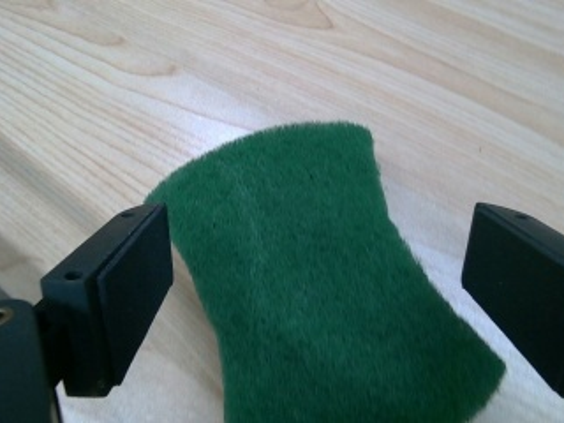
Query: So which is further, the point at (x=140, y=214) or the point at (x=457, y=89)?
Result: the point at (x=457, y=89)
Query: So which is further, the point at (x=513, y=304) or the point at (x=282, y=263)?
Result: the point at (x=282, y=263)
Query: So which is further, the point at (x=219, y=330) or the point at (x=184, y=393)?
Result: the point at (x=184, y=393)
Query: Can you estimate how far the point at (x=219, y=330) is from the point at (x=513, y=304) in centimeters?
Result: 7.0 centimetres
Query: depth of the point at (x=41, y=185)
Report lengths in centimeters.
Result: 15.2 centimetres
Query: Give the 3D distance separating the point at (x=140, y=214) and the point at (x=282, y=263). Report lengths in centimeters.
Result: 4.0 centimetres
Query: How far apart, point to point, are the point at (x=457, y=89) and the point at (x=184, y=393) in centimeters?
Result: 16.3 centimetres
